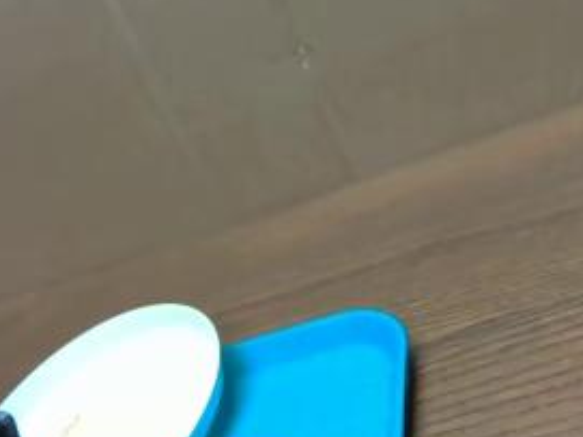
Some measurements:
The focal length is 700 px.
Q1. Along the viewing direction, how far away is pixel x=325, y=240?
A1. About 22.1 inches.

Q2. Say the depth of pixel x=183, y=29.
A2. That's 23.6 inches.

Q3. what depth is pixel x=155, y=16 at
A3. 23.6 inches from the camera.

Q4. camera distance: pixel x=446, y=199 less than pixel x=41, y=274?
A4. Yes.

